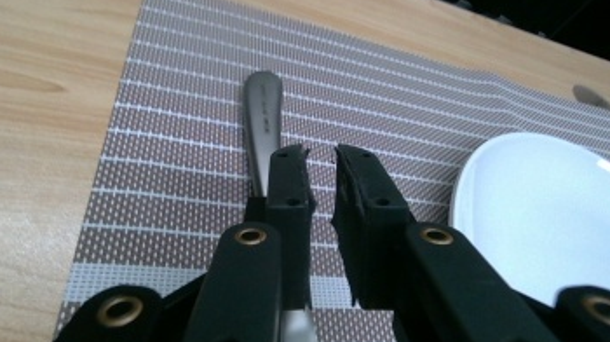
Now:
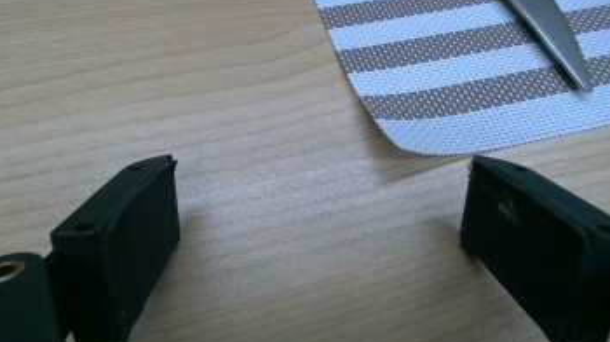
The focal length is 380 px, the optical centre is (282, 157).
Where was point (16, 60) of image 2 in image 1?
out of view
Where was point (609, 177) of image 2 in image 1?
out of view
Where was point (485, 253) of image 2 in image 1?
on the gripper
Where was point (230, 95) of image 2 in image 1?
out of view
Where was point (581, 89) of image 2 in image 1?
out of view
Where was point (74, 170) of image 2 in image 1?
out of view
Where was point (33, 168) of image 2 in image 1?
out of view
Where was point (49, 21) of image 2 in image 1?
out of view
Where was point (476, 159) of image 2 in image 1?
on the gripper
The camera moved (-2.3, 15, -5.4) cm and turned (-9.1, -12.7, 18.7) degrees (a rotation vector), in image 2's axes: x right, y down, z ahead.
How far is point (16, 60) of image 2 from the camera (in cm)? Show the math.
Same point in image 1: out of view, so can't triangulate
Depth by eye ≈ 13.3 cm
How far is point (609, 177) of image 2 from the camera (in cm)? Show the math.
Same point in image 1: out of view, so can't triangulate
Depth by eye ≈ 11.1 cm
